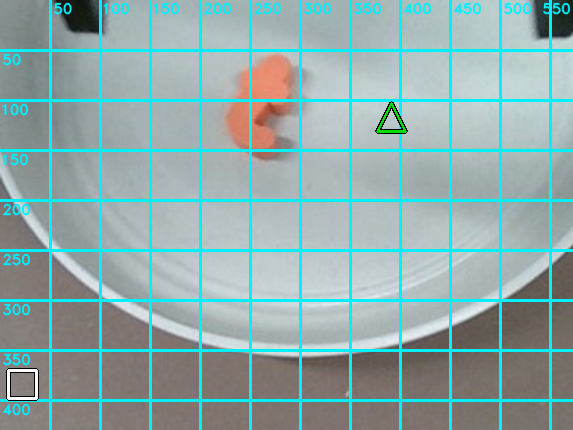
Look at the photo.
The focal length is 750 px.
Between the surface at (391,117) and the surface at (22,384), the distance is 139 millimetres.
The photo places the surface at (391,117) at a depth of 232 millimetres.
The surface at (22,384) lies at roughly 224 millimetres from the camera.
